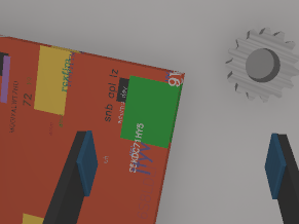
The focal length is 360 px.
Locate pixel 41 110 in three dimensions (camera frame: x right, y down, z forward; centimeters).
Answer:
(-5.7, -0.1, 19.6)

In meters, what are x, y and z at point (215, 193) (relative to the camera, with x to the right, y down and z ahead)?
(0.037, 0.046, 0.196)

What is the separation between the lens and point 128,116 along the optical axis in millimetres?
186

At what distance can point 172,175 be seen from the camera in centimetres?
20.0

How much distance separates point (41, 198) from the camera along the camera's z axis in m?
0.206

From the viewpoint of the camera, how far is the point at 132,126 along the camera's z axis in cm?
18.6

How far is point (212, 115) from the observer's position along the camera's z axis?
18.9 centimetres

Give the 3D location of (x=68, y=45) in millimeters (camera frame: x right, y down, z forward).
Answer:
(-44, -36, 199)

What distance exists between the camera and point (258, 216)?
193 millimetres

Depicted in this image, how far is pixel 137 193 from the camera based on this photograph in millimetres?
193

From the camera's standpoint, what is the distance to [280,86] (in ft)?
0.516

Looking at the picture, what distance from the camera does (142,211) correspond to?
19.4 centimetres
